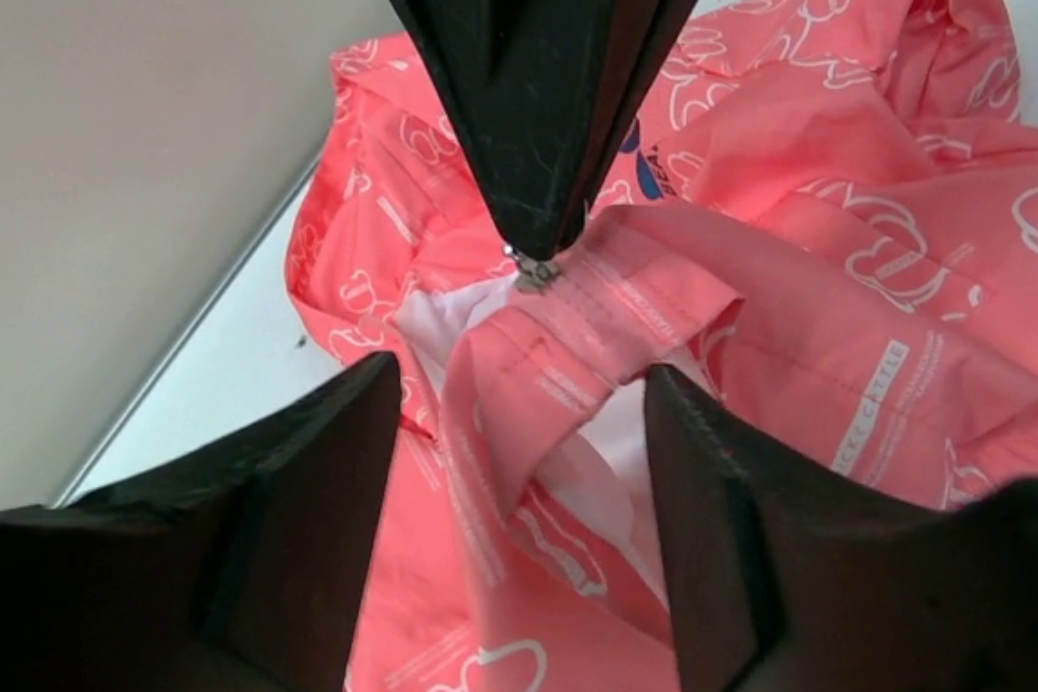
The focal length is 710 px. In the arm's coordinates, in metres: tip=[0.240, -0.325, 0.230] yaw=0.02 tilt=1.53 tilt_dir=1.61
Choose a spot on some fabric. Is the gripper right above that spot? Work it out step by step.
Fabric: pixel (834, 229)
Going straight down, the gripper lands at: (518, 377)
Gap right in the picture ≈ 0.069 m
Gap up in the picture ≈ 0.114 m
Picture right, in the arm's axes = (cos(yaw), sin(yaw)) = (cos(0.02), sin(0.02)) = (1.000, 0.020)
Picture up, in the arm's axes = (-sin(yaw), cos(yaw)) = (-0.020, 1.000)
Move = gap right × picture right + gap up × picture up = 0.069 × (1.000, 0.020) + 0.114 × (-0.020, 1.000) = (0.067, 0.115) m
Goal = tip + move = (0.240, -0.325) + (0.067, 0.115) = (0.307, -0.210) m
Length of the move = √(0.067² + 0.115²) = 0.133 m
Lined up (within 0.02 m)? 0.133 ≥ 0.02, so no
